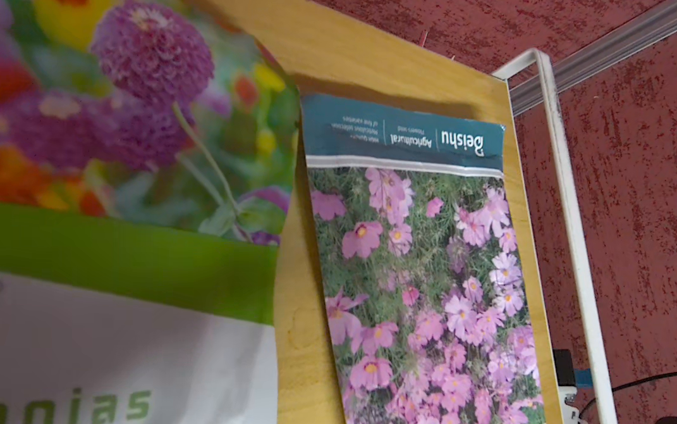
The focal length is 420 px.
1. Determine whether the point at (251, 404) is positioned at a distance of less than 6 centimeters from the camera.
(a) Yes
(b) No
b
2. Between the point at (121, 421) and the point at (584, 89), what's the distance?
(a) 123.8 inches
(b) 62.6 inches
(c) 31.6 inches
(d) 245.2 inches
c
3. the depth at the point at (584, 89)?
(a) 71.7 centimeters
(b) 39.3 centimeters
a
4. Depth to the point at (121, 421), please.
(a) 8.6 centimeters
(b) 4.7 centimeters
a
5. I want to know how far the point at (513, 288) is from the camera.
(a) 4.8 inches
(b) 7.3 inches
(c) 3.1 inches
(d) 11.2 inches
b
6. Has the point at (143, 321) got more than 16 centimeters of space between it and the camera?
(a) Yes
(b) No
b
